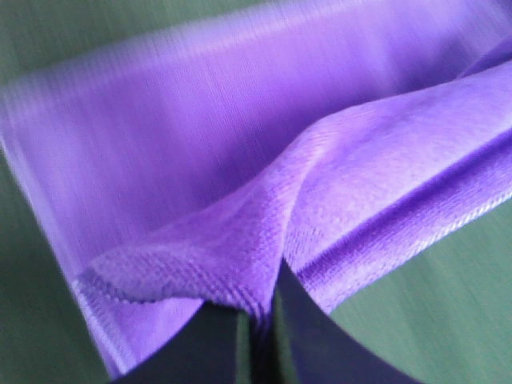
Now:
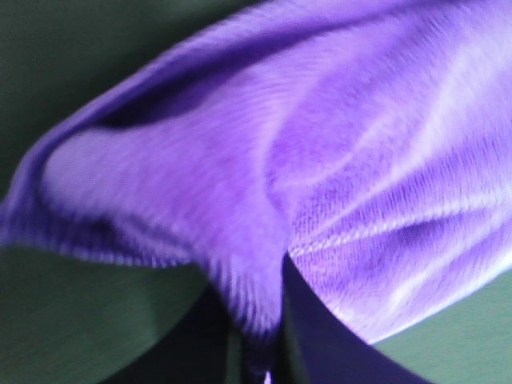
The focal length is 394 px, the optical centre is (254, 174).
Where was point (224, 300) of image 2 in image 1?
on the gripper
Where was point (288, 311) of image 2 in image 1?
on the gripper
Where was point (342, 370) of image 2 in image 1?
on the gripper
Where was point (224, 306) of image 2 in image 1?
on the gripper
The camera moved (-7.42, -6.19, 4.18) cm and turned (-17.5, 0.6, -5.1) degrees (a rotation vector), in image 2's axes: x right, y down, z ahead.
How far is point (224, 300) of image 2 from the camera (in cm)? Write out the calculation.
Same point in image 1: it moves with the camera, so can't triangulate
Depth by eye ≈ 8.4 cm
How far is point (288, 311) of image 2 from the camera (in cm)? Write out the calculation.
Same point in image 1: it moves with the camera, so can't triangulate
Depth by eye ≈ 8.2 cm
